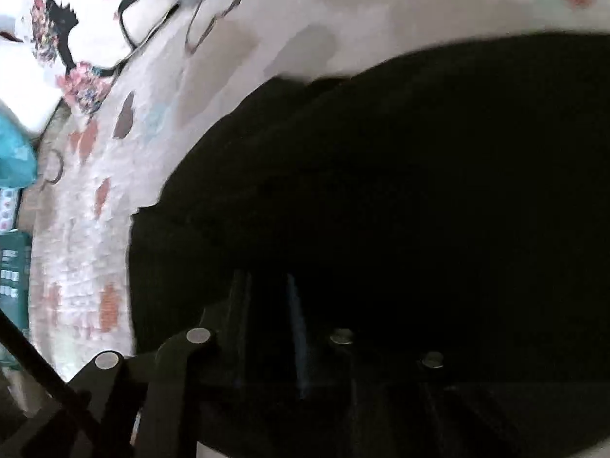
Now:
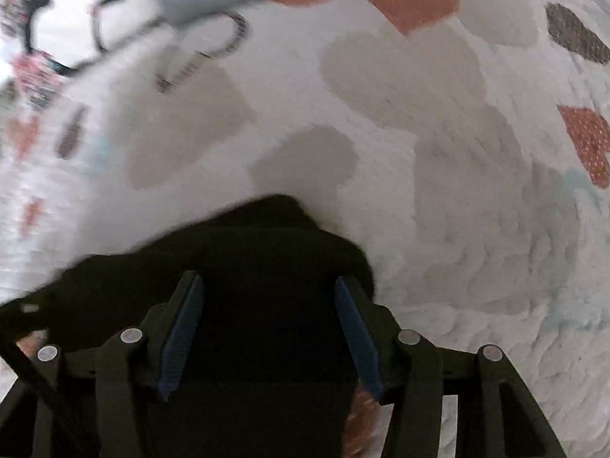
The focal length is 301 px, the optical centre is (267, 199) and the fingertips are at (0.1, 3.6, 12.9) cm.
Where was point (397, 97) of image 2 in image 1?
out of view
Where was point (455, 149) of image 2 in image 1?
[424, 7]
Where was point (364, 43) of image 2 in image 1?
out of view
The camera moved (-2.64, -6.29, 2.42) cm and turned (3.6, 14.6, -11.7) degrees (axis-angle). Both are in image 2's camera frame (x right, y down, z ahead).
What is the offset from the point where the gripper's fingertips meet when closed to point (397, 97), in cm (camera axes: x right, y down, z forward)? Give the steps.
Match in image 1: out of view, so can't triangulate
Depth ≈ 16.6 cm
Right of the camera ≈ 8.1 cm
Down from the camera ≈ -6.4 cm
From the fingertips = (right, down, depth) - fingertips = (8.1, -6.4, 16.6) - (0.1, 3.6, 12.9) = (8.0, -10.0, 3.7) cm
Between the fingers? no
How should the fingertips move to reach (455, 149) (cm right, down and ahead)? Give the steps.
Match in image 1: (424, 7)
Lens distortion: too large to triangulate
Depth ≈ 14.3 cm
Right of the camera ≈ 10.5 cm
Down from the camera ≈ -2.8 cm
From the fingertips = (right, down, depth) - fingertips = (10.5, -2.8, 14.3) - (0.1, 3.6, 12.9) = (10.4, -6.4, 1.4) cm
Between the fingers? no
